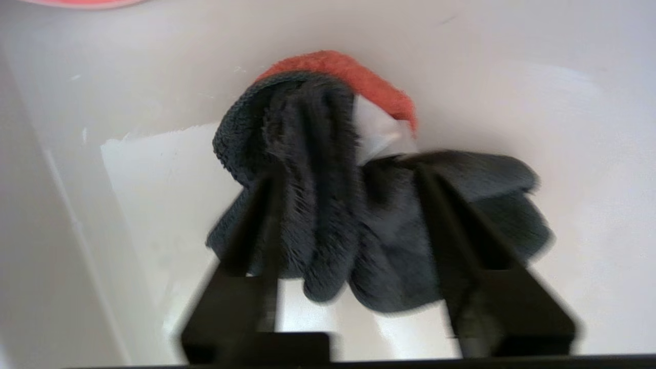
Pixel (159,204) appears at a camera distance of 18 centimeters.
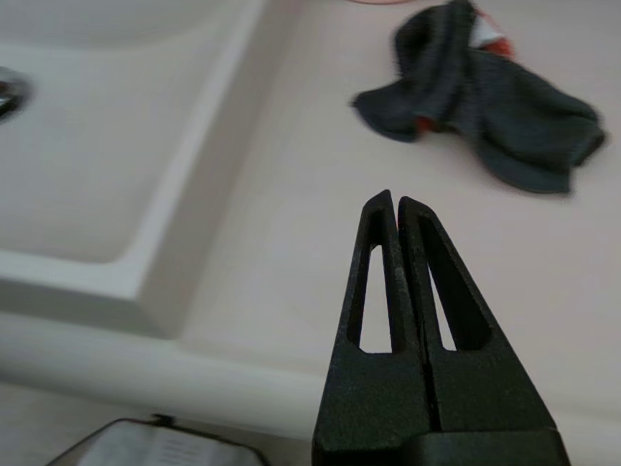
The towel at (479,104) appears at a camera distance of 31 centimeters.
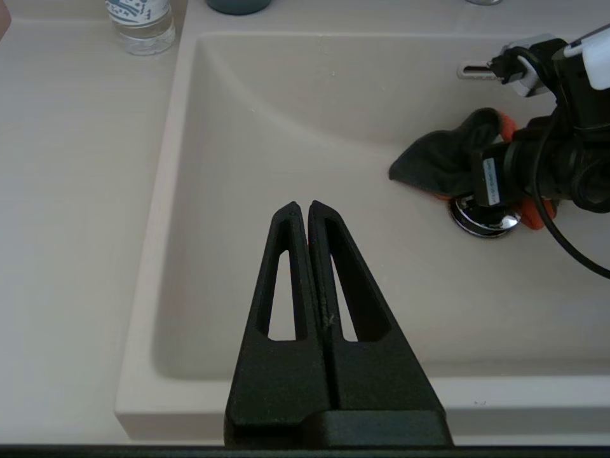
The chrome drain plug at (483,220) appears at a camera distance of 44 centimeters.
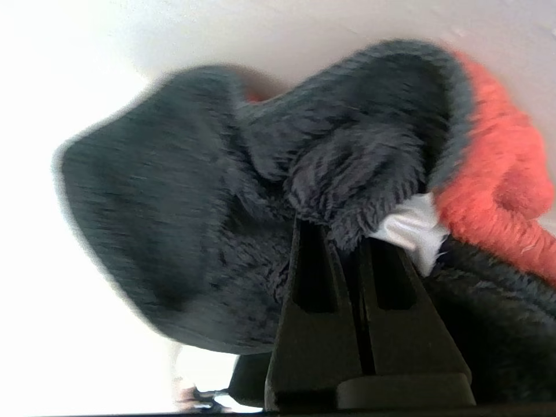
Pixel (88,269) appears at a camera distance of 13 centimeters.
